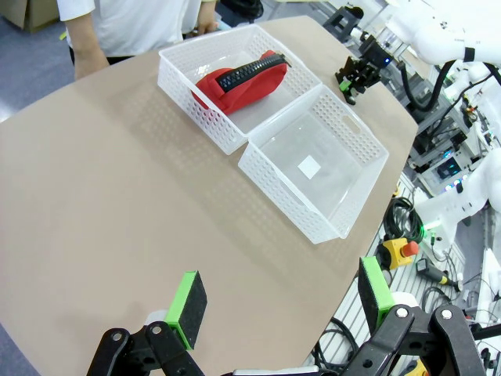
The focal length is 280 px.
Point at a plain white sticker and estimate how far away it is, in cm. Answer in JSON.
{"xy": [308, 166], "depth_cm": 55.1}
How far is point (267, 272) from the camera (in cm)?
42.0
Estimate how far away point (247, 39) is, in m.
0.597
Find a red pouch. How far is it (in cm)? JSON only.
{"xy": [246, 89], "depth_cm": 45.7}
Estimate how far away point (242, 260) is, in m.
0.411
